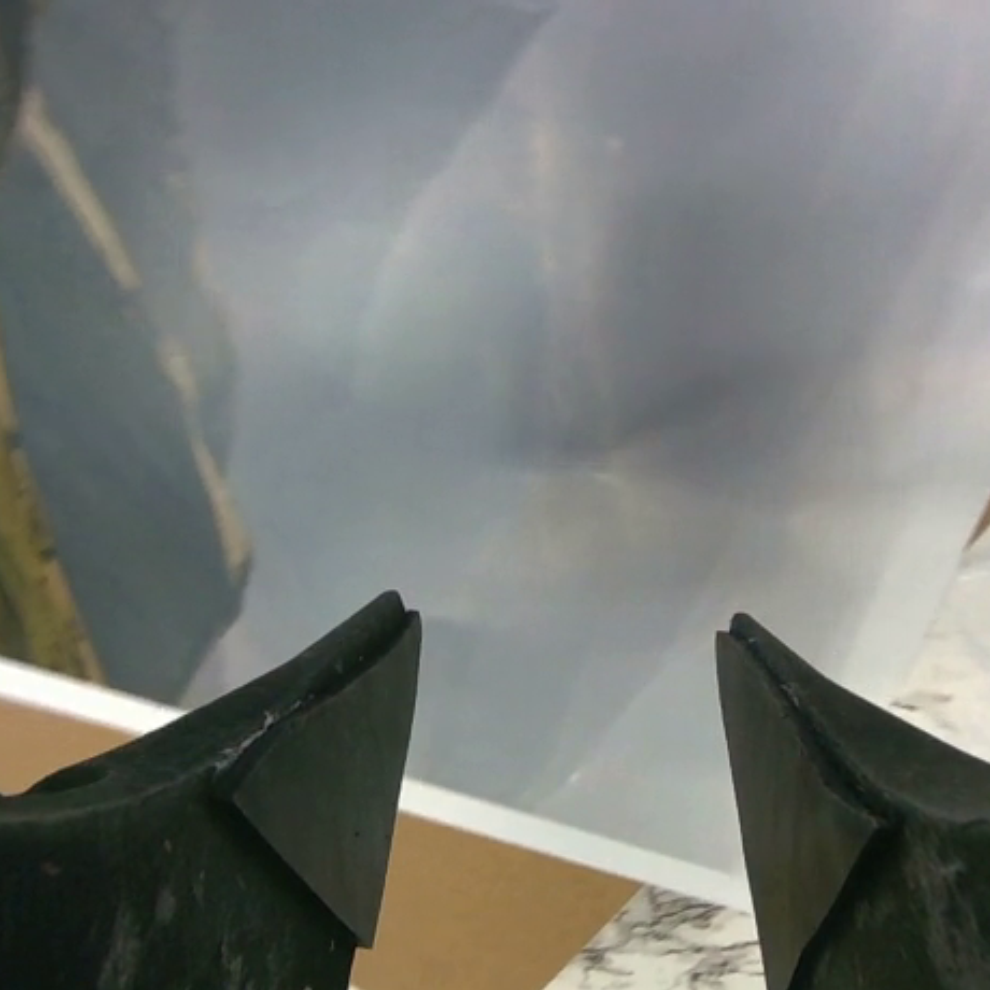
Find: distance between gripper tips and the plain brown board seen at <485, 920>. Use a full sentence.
Measured at the fingertips, my distance to the plain brown board seen at <485, 920> is 13.9 cm.
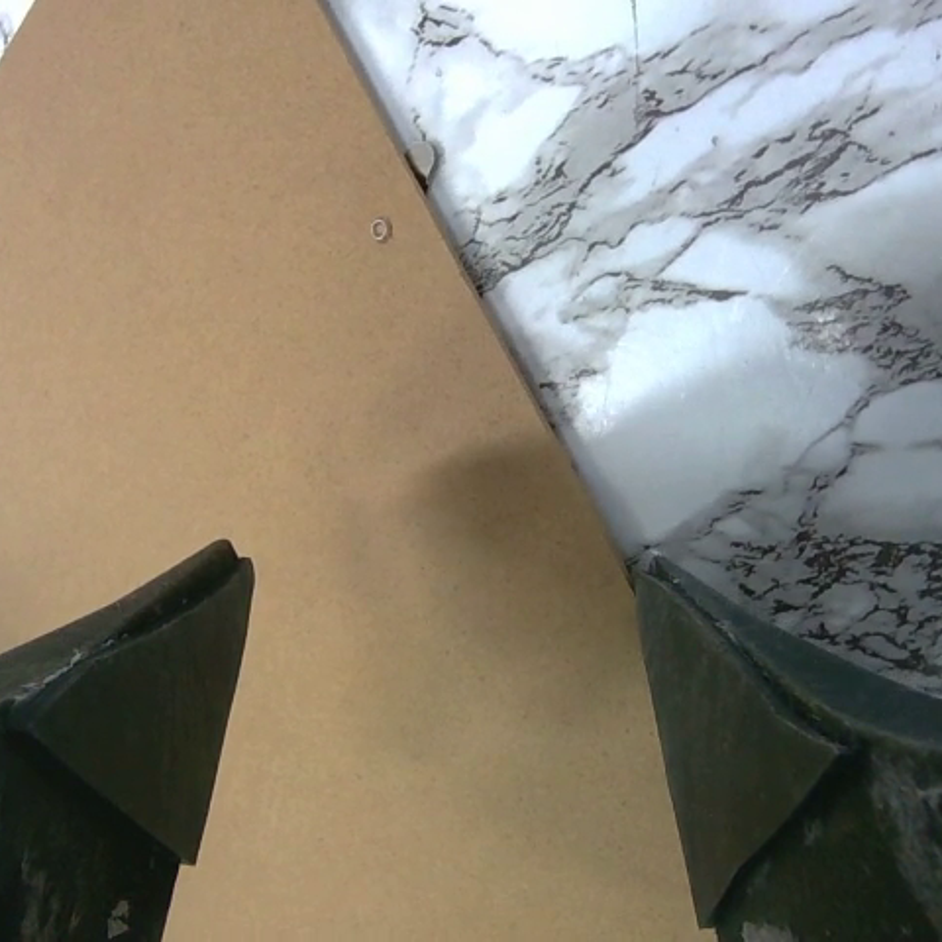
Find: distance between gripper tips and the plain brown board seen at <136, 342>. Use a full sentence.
Measured at the fingertips, my distance to the plain brown board seen at <136, 342> is 12.6 cm.
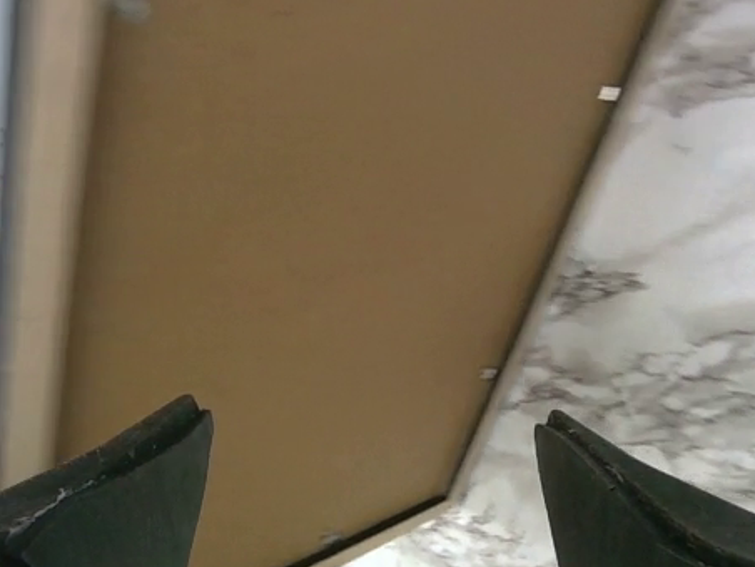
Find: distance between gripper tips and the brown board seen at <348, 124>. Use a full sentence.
Measured at the fingertips, my distance to the brown board seen at <348, 124> is 13.5 cm.
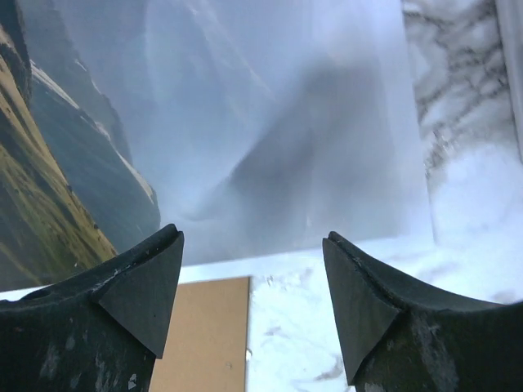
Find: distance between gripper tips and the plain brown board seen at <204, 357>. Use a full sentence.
Measured at the fingertips, my distance to the plain brown board seen at <204, 357> is 13.9 cm.
